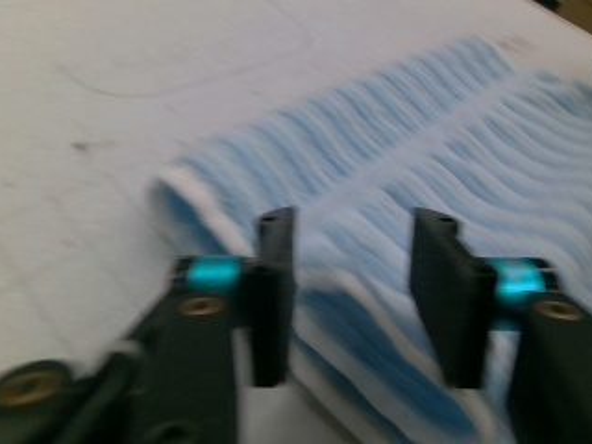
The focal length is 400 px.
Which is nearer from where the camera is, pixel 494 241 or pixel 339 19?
pixel 494 241

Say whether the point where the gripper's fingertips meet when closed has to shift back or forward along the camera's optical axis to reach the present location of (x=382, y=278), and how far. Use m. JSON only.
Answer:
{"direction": "forward", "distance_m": 0.020}

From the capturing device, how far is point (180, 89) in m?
0.188

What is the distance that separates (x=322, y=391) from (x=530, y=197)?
15.0cm

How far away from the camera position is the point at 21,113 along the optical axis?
0.156 metres

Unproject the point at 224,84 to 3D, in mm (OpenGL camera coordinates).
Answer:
(-35, 68, -200)

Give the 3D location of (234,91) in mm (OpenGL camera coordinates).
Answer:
(-30, 64, -198)

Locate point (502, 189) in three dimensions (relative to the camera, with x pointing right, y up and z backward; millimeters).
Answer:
(102, 16, -193)

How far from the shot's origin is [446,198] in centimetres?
18.2

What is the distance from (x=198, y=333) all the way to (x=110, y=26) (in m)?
0.202

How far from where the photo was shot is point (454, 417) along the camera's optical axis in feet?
0.313

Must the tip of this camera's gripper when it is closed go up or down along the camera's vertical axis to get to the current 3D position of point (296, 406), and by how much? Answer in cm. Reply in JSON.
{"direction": "down", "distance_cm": 4.6}

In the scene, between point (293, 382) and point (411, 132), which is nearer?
point (293, 382)

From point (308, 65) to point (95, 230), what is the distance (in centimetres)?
15.4

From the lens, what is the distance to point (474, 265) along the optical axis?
7.6cm

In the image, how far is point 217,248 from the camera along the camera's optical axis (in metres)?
0.125

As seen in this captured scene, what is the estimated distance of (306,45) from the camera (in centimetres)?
24.7

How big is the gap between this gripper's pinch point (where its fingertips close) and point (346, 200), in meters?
0.057

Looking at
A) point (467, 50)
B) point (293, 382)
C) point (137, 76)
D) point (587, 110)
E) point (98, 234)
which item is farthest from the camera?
point (467, 50)

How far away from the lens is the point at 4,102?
15.7cm

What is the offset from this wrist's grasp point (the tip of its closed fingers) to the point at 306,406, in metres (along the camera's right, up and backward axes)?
(-0.013, -0.046, -0.002)

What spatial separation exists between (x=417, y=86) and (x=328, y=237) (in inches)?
5.69

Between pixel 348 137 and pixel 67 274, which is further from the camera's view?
pixel 348 137

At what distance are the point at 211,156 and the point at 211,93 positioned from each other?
0.162ft

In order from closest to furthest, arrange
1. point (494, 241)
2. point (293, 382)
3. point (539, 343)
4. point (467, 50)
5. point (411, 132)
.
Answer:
point (539, 343), point (293, 382), point (494, 241), point (411, 132), point (467, 50)

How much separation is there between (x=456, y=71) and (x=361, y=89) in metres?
0.084

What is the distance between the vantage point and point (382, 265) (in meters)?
0.140
